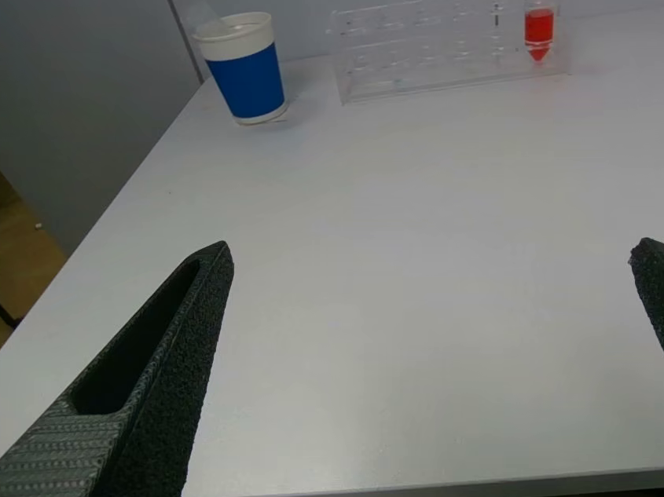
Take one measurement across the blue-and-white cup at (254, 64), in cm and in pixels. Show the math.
True span ~ 6.6 cm
Edge pixels: (218, 83), (275, 54)
Span in the image = sqrt((275 - 218)**2 + (83 - 54)**2) = 64 px
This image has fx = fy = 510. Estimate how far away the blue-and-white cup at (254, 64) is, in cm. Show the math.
Distance = focal length * true span / span in the image = 510 * 6.6 / 64 = 52.6 cm
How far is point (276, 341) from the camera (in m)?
0.304
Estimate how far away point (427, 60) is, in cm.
55.5
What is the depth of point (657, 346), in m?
0.259
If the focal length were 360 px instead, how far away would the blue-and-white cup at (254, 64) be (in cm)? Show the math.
Distance = focal length * true span / span in the image = 360 * 6.6 / 64 = 37.1 cm
